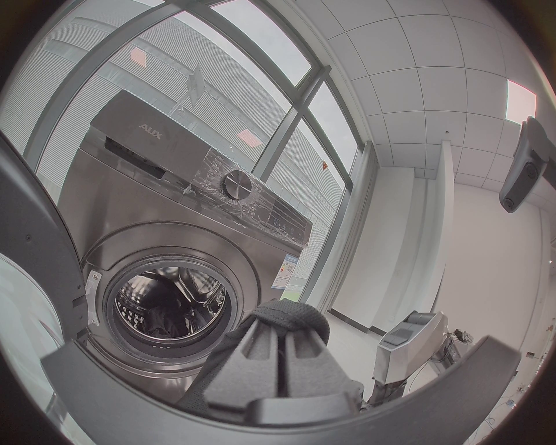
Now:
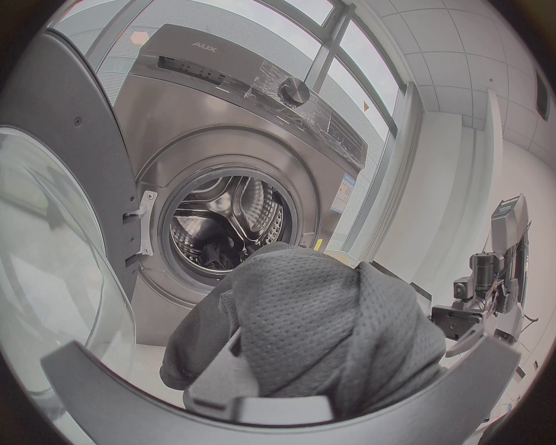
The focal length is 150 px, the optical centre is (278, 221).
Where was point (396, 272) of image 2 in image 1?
[355, 318]
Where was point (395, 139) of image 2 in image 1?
[350, 194]
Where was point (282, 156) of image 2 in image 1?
[221, 247]
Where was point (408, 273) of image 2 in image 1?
[367, 317]
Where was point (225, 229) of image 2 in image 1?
[171, 291]
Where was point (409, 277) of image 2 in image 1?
[368, 321]
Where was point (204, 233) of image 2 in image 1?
[151, 293]
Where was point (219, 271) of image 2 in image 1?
[162, 339]
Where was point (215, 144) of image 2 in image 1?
[154, 237]
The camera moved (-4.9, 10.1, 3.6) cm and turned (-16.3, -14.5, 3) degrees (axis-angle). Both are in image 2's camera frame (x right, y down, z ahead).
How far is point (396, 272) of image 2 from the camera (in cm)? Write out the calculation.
In image 1: (355, 318)
Lens distortion: too large to triangulate
Estimated depth ≈ 183.7 cm
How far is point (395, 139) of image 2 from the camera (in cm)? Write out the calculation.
In image 1: (350, 194)
Lens distortion: too large to triangulate
Estimated depth ≈ 155.7 cm
